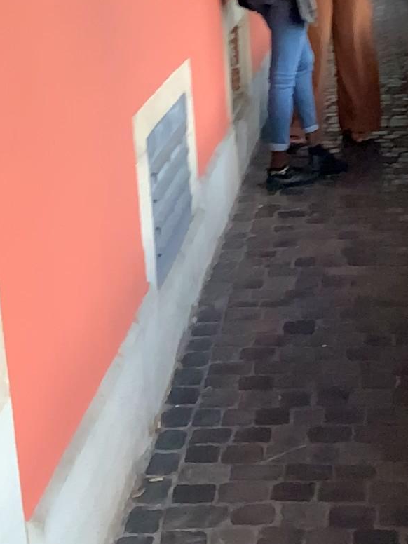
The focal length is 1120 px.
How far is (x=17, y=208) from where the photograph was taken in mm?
1889

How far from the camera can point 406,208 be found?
169 inches

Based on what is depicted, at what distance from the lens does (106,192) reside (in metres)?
2.47

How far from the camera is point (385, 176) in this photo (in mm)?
4675

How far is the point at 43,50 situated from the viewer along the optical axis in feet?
6.62

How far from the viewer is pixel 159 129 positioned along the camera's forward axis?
3.08 meters

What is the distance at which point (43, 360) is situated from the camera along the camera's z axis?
2.07 metres

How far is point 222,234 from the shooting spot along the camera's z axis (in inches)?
164

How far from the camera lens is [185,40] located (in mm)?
3473
